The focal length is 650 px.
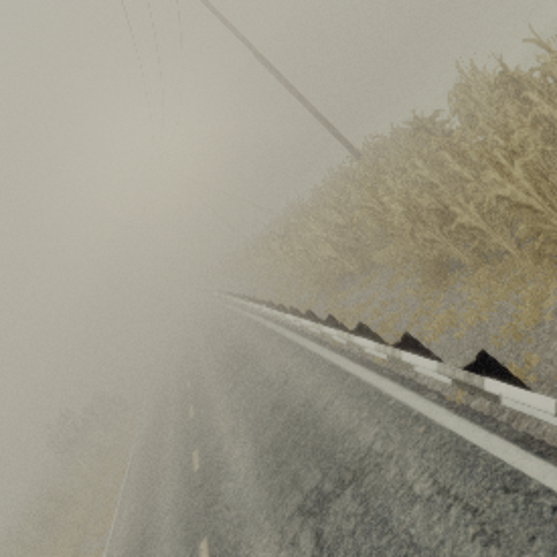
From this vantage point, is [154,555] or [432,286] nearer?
[432,286]

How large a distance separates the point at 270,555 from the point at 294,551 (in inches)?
25.9

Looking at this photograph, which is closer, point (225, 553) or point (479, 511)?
point (479, 511)

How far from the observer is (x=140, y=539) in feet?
52.0

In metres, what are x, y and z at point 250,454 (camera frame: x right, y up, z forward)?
(-0.39, -3.16, 12.66)

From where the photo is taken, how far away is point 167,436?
23.1 m

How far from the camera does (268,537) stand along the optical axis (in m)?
9.11

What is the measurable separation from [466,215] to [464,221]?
0.09m

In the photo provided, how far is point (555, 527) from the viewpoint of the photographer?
15.2 ft

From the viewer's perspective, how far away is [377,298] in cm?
1339

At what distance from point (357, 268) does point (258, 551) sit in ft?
27.7

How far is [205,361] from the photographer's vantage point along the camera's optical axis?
28533mm

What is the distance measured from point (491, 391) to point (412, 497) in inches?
84.1

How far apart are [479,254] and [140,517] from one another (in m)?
12.0

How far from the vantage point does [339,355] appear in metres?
12.5

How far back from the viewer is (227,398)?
18497 millimetres

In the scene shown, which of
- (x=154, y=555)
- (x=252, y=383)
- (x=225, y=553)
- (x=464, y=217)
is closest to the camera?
(x=464, y=217)

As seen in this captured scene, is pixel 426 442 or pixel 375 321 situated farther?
pixel 375 321

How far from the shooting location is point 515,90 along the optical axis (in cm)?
1060

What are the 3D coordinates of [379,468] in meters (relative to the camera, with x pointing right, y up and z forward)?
(1.23, -2.15, 7.67)

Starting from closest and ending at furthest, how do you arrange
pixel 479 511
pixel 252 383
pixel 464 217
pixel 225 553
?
pixel 479 511
pixel 464 217
pixel 225 553
pixel 252 383

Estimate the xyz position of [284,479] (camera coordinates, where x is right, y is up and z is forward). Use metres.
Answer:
(0.19, -2.91, 10.15)
